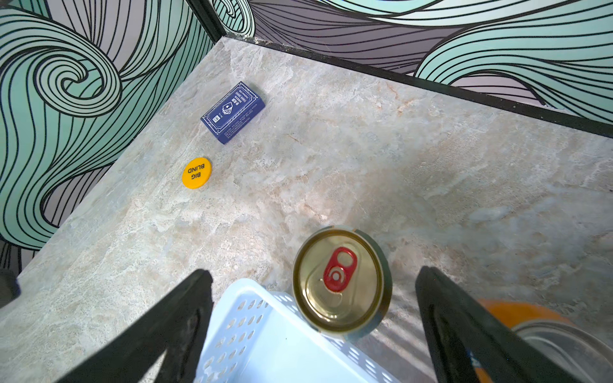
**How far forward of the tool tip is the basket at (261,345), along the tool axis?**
around 6.4 centimeters

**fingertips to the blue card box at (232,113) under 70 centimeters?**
yes

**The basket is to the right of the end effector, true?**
no

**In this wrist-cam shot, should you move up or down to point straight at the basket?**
down

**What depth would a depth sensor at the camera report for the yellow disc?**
around 34.5 centimeters

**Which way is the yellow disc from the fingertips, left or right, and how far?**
left by 18.4 centimeters

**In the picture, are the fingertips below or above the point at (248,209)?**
below

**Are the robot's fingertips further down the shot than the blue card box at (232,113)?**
yes

